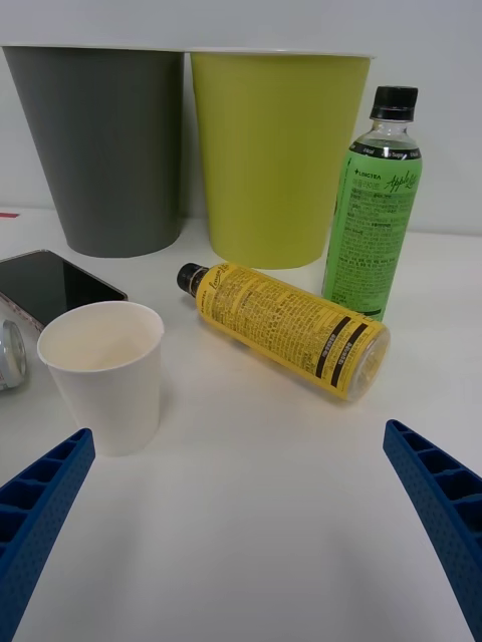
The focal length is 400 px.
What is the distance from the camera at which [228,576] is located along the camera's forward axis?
0.665ft

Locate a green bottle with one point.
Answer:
[371, 222]

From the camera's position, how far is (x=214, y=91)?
15.51 inches

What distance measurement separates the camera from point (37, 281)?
386 mm

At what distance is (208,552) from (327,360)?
0.14 meters

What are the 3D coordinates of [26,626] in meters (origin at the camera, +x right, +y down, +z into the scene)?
(-0.100, 0.143, 0.183)

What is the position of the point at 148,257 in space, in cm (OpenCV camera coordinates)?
(-12.0, -8.5, 51.6)

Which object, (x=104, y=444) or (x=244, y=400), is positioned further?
(x=244, y=400)

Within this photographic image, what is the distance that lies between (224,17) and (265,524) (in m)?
0.56

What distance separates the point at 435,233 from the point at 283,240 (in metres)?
0.30

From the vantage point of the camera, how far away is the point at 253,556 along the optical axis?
0.21m

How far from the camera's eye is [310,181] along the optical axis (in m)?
0.43

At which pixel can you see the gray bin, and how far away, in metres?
(106,151), 0.427 metres

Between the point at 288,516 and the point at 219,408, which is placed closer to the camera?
the point at 288,516

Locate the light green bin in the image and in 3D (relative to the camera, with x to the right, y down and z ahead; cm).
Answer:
(276, 151), at (3.8, -17.6, 40.7)

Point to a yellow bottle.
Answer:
(286, 327)

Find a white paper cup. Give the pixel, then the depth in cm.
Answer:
(106, 386), 21.5 cm

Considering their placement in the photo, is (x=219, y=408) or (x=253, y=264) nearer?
(x=219, y=408)

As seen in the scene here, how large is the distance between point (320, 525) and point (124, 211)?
39.9 centimetres

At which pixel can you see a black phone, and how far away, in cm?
[50,286], 37.7 cm

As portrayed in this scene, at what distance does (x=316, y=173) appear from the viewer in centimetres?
43.2

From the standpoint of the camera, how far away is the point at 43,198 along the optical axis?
2.112 feet

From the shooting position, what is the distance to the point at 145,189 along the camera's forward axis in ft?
1.54
